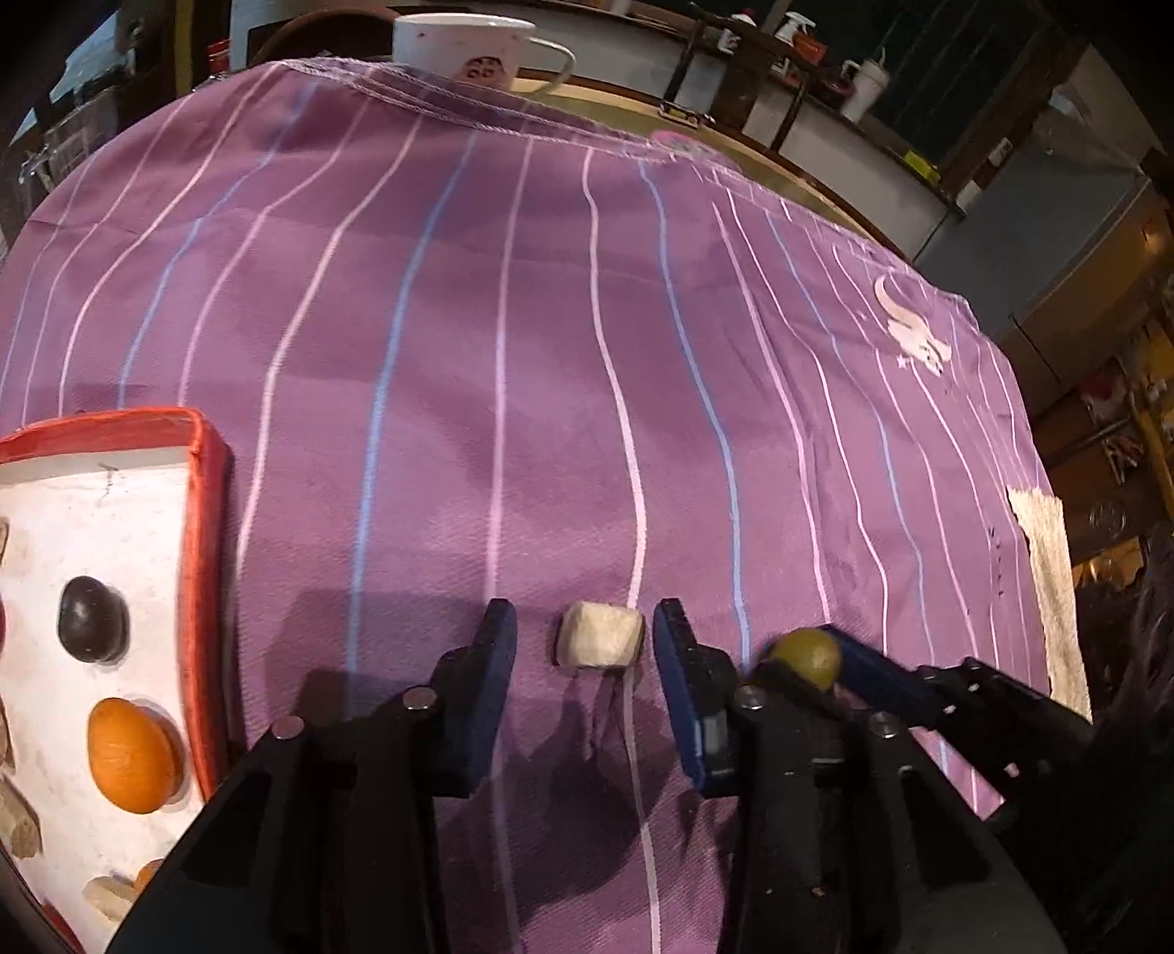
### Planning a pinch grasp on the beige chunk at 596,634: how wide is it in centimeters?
2.3cm

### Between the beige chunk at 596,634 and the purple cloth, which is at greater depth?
the purple cloth

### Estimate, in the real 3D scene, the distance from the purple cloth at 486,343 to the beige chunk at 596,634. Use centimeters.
11.6cm

